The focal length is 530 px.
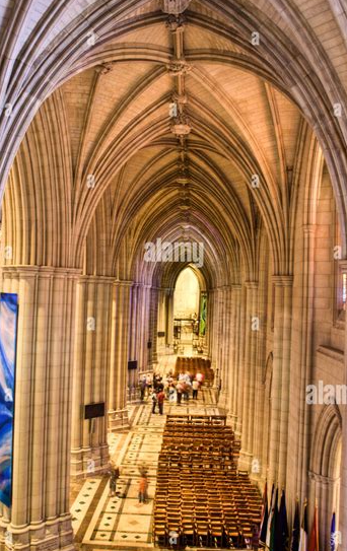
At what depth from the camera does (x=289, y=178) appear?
48.7ft

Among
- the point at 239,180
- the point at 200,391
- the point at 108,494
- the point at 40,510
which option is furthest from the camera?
the point at 200,391

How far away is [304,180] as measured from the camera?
14.0 m

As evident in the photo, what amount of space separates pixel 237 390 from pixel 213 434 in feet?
10.8

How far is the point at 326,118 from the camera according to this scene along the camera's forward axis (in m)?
9.52

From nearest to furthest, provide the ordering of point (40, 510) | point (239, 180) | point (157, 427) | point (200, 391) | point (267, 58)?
point (267, 58) < point (40, 510) < point (239, 180) < point (157, 427) < point (200, 391)

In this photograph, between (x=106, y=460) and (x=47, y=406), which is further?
(x=106, y=460)

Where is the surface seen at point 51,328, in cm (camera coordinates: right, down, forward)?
(-315, 136, 1367)

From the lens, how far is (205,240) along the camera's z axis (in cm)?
4683

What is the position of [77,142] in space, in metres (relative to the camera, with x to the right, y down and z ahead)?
(-2.65, -3.68, 14.72)

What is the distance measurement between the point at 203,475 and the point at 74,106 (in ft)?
41.8

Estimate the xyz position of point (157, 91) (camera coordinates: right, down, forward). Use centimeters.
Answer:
(-45, -531, 1539)

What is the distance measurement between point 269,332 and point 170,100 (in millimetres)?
8699

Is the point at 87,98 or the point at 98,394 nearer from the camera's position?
the point at 87,98

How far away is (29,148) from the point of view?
1385 cm

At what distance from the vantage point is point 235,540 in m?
14.8

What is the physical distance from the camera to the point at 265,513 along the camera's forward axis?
13.6m

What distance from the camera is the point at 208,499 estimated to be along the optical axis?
1604 centimetres

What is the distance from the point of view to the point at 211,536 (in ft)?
48.0

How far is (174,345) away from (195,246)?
13.3m

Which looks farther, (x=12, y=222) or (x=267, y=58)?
(x=12, y=222)

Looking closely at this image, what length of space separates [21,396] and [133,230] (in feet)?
59.6

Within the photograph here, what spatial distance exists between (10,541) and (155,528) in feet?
12.6
